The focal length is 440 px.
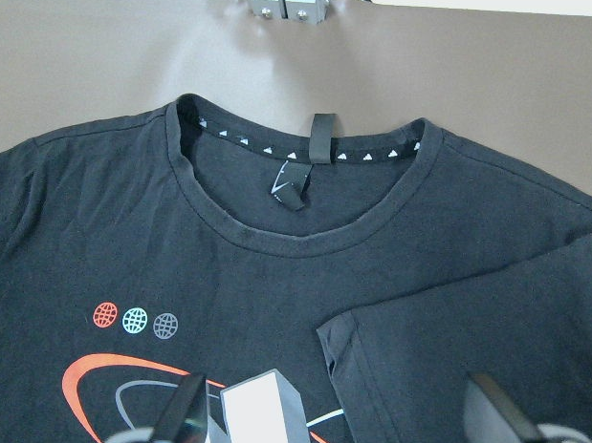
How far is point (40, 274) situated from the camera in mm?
331

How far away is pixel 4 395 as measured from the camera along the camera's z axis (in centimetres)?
29.9

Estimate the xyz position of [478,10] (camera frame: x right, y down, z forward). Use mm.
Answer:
(158, -184, 381)

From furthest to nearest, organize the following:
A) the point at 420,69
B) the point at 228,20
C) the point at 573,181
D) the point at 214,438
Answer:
the point at 228,20 > the point at 420,69 > the point at 573,181 > the point at 214,438

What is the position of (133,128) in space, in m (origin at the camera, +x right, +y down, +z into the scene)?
(-0.134, -0.077, 0.366)

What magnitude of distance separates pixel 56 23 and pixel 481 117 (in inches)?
15.70

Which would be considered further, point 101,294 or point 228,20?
point 228,20

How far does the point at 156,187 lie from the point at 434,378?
242 mm

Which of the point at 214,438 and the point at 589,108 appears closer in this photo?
the point at 214,438

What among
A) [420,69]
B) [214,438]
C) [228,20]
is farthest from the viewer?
[228,20]

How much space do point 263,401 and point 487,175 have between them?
0.723ft

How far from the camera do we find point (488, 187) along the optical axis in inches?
12.41

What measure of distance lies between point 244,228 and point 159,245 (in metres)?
0.07

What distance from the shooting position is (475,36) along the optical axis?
0.37 m

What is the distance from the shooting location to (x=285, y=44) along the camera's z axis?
0.40m

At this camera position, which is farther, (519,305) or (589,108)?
(589,108)

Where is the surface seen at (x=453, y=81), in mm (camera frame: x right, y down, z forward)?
(129, -114, 359)

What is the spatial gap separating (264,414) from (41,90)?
0.33m

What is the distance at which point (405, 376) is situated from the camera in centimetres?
27.4

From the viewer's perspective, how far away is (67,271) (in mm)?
330

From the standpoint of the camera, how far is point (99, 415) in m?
0.29

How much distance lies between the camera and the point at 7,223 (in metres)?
0.34

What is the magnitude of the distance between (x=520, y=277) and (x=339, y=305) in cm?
12.1
